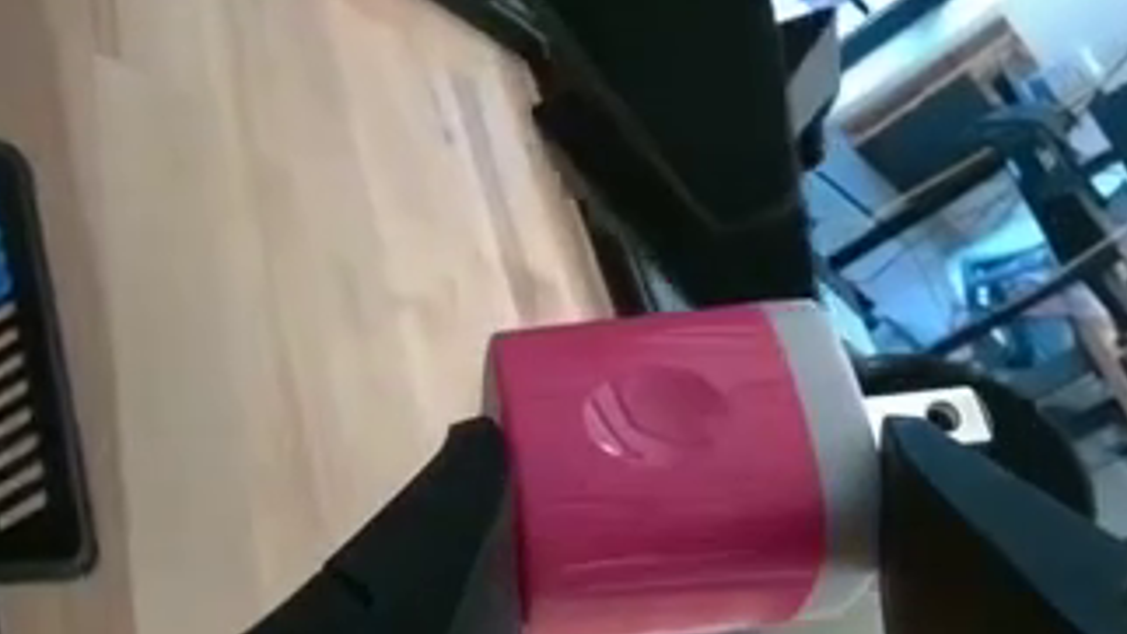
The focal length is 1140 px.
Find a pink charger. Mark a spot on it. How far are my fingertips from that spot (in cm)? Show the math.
Where the fingertips would meet: pixel (720, 462), depth ≈ 10.9 cm
Pink charger: pixel (684, 415), depth ≈ 10.3 cm
Forward = object depth - fingertip depth = 10.3 - 10.9 = -0.6 cm
Right of the fingertips ≈ -0.4 cm
Down from the fingertips ≈ -0.5 cm
Distance = √(forward² + right² + down²) = √((-0.6)² + (-0.4)² + (-0.5)²) = 0.9 cm
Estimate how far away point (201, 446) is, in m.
0.34
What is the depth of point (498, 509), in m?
0.09
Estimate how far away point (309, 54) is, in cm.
51.5
